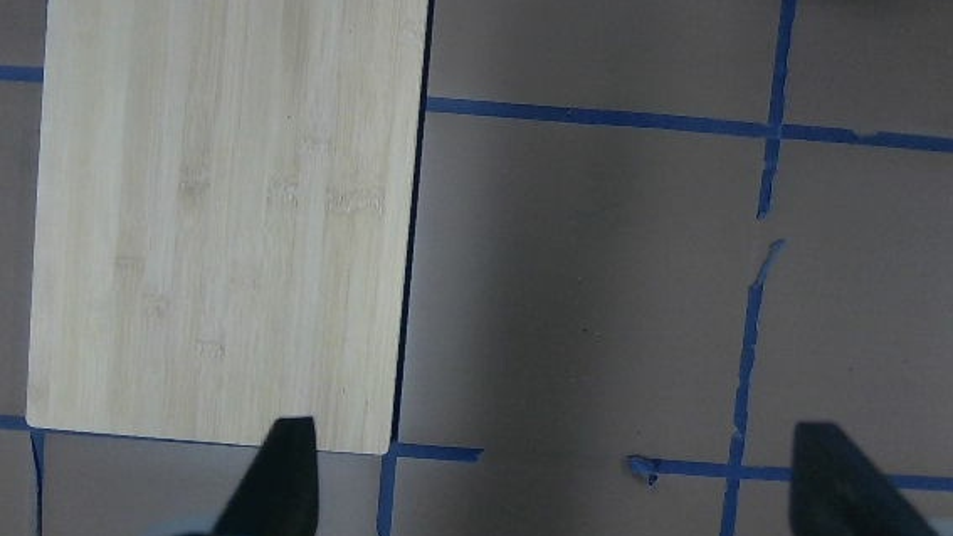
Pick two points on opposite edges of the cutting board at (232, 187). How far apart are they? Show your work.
Physical size ~ 24.2 cm
Edge pixels: (39, 173), (408, 201)
Apparent size = sqrt((408 - 39)**2 + (201 - 173)**2) = 370 px
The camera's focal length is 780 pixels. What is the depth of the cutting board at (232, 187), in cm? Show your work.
Distance from the camera = focal length * physical size / apparent size = 780 * 24.2 / 370 = 51.0 cm
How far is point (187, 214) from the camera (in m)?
0.509
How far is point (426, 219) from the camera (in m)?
0.525
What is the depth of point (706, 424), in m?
0.540
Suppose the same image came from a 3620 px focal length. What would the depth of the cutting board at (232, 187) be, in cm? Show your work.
Distance from the camera = focal length * physical size / apparent size = 3620 * 24.2 / 370 = 236.8 cm
